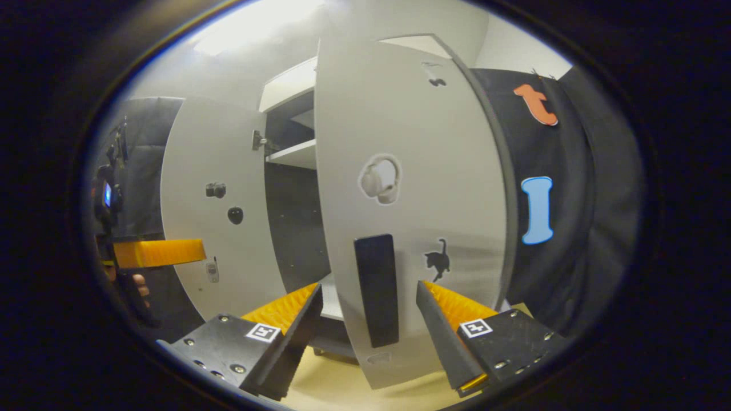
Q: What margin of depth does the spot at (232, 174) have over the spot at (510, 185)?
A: 0.119 metres.
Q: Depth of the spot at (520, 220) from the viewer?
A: 0.556 metres.
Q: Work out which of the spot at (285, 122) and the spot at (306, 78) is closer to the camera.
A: The spot at (306, 78).
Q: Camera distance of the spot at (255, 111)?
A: 0.375 metres.
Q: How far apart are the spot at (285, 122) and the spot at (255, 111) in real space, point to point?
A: 0.126 metres.
